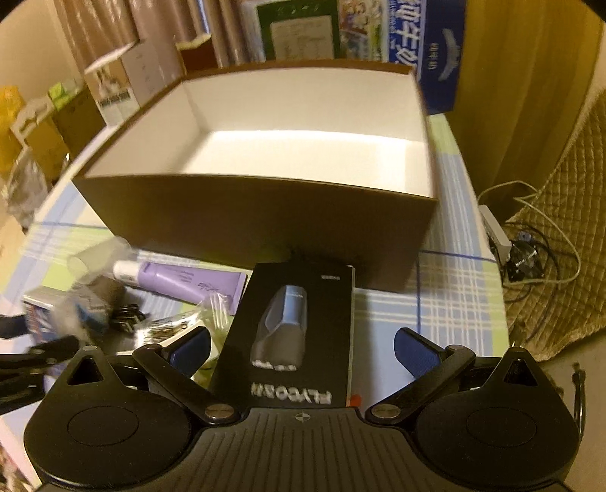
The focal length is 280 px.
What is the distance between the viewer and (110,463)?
33mm

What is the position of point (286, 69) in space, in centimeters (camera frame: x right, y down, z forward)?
(-2.0, -25.3, 31.1)

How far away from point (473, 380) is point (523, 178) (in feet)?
2.81

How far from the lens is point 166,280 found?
0.833ft

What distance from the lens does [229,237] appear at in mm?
233

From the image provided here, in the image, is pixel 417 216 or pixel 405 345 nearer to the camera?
pixel 405 345

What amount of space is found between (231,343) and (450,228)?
24.8 centimetres

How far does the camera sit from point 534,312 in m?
0.51

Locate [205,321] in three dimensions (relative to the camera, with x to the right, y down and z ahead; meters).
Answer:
(-0.083, 0.052, 0.231)

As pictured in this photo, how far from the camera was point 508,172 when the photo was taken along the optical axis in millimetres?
619

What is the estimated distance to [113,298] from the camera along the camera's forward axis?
0.24 meters

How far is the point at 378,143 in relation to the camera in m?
0.36

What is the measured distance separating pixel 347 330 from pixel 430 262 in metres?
0.14

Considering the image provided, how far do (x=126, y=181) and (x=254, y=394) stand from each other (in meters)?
0.20

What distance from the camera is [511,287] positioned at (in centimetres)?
55.1

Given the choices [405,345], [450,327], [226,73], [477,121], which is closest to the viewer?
[405,345]

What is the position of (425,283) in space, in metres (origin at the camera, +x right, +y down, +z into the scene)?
(0.114, 0.021, 0.246)

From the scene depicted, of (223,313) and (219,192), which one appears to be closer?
(219,192)

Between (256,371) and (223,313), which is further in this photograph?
(223,313)

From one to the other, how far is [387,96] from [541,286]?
0.61 meters

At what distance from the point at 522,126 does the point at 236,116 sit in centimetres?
68.1

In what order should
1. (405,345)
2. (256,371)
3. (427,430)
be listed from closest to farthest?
(427,430)
(405,345)
(256,371)

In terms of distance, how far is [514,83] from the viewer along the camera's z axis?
413 mm
